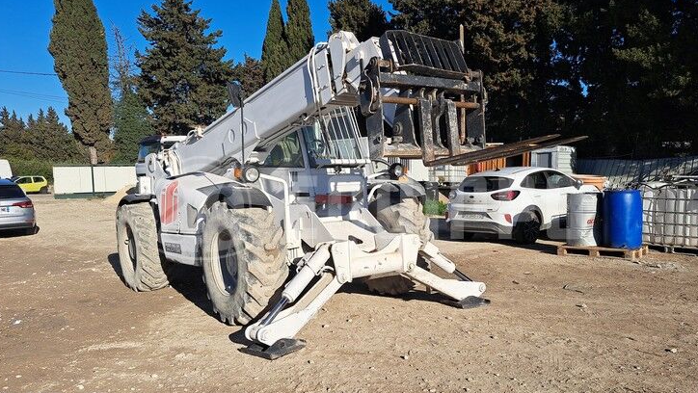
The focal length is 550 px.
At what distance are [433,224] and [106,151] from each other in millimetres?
35777

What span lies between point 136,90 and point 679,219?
125 feet

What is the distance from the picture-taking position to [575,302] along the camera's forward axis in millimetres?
6168

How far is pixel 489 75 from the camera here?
26.1m

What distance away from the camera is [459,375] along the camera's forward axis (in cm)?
408

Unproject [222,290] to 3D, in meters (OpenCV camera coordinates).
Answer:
(-1.30, 0.97, 5.69)

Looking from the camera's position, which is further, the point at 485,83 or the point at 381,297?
the point at 485,83

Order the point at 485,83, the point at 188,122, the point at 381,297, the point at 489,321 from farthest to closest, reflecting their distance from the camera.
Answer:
the point at 188,122
the point at 485,83
the point at 381,297
the point at 489,321

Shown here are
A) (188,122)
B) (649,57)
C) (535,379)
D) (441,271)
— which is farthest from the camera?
(188,122)

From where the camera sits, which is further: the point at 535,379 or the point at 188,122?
the point at 188,122

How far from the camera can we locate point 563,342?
4.74 meters

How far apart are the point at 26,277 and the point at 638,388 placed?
8.70 meters

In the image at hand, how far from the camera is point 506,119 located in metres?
27.5

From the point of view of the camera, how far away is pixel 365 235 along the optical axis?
5.79 metres

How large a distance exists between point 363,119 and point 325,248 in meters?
1.94

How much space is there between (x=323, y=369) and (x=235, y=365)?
0.74 m

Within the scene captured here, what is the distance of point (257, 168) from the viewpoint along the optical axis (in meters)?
6.34

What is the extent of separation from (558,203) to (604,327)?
632 centimetres

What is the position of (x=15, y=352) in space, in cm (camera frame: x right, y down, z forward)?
(-306, 143, 515)

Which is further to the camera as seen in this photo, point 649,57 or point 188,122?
point 188,122

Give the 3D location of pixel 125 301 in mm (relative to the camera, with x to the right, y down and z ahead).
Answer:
(-2823, 1327, 7055)

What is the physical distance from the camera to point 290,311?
4865 millimetres

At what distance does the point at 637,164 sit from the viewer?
22280 mm
